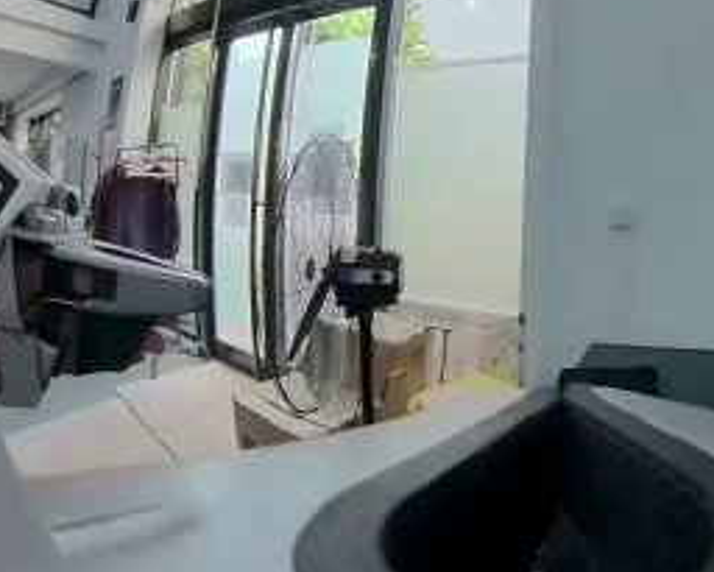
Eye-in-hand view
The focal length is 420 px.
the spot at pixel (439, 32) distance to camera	1.92 m.
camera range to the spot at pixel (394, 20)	2.04 m.
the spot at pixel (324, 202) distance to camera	2.53 m.
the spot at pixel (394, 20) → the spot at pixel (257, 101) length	1.18 m.
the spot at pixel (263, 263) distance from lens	2.91 m.
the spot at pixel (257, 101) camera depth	2.86 m.
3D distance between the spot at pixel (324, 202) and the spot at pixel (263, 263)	0.64 m.
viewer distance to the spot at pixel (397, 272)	1.18 m.
